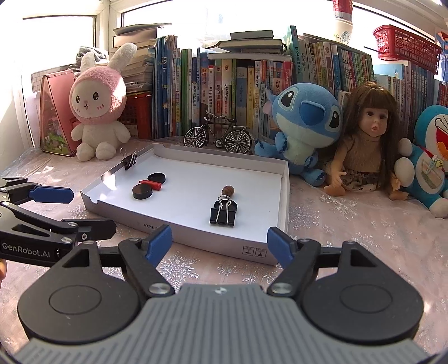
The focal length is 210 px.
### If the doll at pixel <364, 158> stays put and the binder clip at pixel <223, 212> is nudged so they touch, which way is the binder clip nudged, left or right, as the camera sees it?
right

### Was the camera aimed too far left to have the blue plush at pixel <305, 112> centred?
yes

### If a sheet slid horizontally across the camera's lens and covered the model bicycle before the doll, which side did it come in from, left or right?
left

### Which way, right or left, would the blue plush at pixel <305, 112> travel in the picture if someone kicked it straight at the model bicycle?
left

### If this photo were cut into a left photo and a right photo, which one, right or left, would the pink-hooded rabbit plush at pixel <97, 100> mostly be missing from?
right

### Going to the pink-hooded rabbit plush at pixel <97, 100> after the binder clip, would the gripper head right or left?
left

